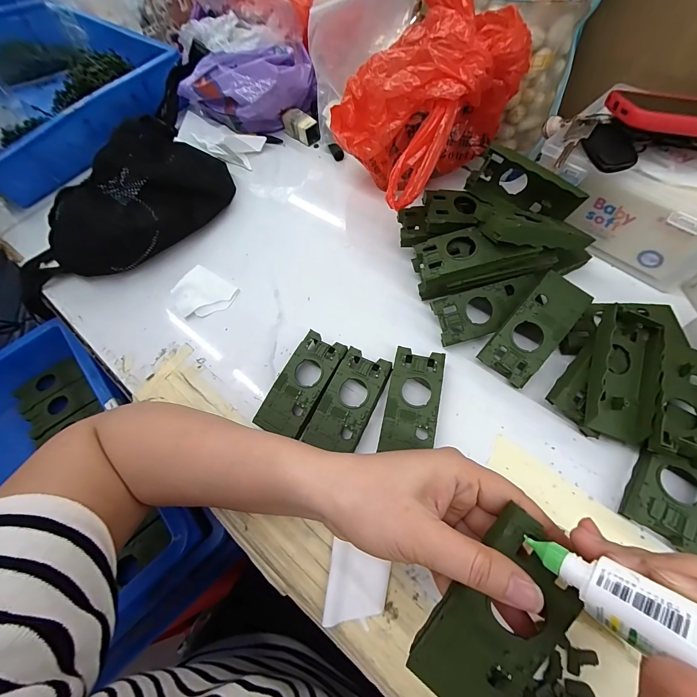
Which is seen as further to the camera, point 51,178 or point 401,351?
point 51,178

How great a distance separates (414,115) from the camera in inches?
12.70

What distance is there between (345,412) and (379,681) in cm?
18.7

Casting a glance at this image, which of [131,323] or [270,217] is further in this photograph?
[270,217]

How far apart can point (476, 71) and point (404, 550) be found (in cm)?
35.4

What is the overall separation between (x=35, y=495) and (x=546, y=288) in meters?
0.41

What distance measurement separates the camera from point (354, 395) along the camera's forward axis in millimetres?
311

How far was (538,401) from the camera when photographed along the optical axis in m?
0.29

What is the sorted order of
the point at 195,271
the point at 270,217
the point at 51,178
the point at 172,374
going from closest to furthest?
the point at 172,374 → the point at 195,271 → the point at 270,217 → the point at 51,178

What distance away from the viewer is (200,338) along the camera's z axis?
364mm

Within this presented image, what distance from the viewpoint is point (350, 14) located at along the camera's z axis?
14.33 inches

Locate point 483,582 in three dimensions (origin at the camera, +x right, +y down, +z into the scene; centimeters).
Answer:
(6.4, 11.0, 15.1)

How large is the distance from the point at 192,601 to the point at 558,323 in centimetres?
56.2

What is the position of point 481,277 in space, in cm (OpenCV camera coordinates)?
(12.6, -6.7, 30.5)

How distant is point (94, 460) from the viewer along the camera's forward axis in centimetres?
23.2

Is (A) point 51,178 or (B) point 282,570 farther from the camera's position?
(A) point 51,178

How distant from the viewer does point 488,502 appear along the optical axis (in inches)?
7.06

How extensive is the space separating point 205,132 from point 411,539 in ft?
2.04

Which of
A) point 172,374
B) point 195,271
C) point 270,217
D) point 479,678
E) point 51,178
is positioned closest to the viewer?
point 479,678

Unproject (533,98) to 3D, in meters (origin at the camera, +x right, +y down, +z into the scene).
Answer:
(0.197, -0.265, 0.341)

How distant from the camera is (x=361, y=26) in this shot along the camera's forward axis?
383mm

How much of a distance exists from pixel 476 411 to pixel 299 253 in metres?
0.27

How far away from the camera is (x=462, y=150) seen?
1.191ft
